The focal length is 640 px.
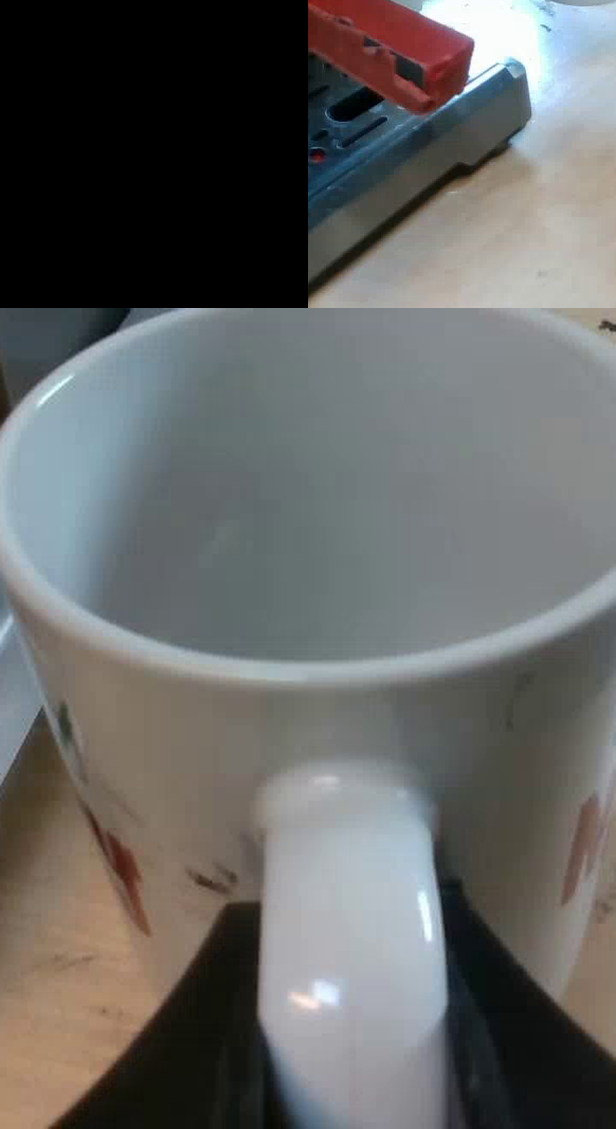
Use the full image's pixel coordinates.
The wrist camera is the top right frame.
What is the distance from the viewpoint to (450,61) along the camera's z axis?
0.157 metres

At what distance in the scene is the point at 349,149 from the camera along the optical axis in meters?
0.339

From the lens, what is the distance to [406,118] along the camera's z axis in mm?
362

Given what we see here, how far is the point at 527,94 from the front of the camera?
430 mm

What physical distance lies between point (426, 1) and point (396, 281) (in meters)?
0.328

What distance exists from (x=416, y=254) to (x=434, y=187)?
5.6cm

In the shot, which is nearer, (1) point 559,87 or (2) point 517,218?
(2) point 517,218

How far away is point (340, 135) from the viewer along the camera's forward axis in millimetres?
348

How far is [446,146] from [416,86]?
0.709 feet

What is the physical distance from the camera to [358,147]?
1.121ft

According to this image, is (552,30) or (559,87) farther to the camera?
(552,30)

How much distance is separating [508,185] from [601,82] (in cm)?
14.9

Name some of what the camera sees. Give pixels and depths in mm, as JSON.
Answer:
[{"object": "holder handle", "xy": [384, 48], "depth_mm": 158}, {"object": "bench", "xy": [580, 185], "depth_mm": 413}, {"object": "espresso machine", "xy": [480, 106], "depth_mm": 387}]

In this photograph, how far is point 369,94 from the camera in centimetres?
38.1

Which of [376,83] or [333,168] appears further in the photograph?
[333,168]

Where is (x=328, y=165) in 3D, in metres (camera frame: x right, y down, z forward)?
(-0.069, 0.006, 0.328)

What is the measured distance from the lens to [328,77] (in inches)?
15.32

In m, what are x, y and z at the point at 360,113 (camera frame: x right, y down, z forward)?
(-0.060, -0.024, 0.375)
